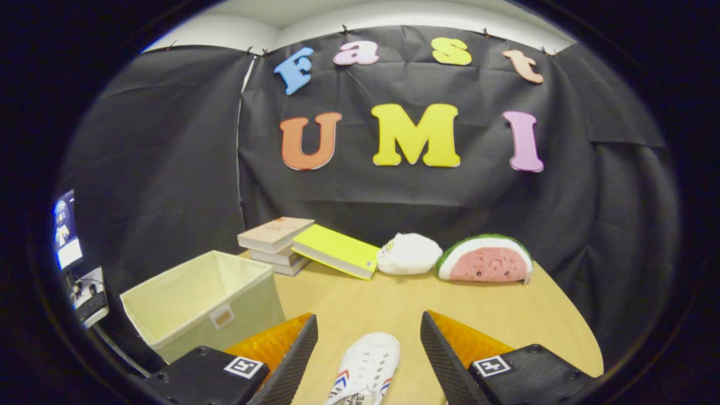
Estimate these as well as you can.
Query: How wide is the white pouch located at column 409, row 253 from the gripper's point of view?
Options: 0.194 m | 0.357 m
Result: 0.194 m
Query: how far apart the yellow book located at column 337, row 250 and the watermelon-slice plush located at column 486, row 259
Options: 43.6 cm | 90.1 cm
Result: 43.6 cm
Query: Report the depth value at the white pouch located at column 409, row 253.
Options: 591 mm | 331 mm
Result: 591 mm
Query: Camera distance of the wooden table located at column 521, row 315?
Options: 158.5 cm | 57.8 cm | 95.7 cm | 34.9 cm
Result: 34.9 cm
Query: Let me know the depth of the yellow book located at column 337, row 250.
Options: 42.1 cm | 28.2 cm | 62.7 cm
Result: 62.7 cm
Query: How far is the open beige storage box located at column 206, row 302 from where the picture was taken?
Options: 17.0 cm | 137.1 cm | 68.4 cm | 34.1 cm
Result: 34.1 cm
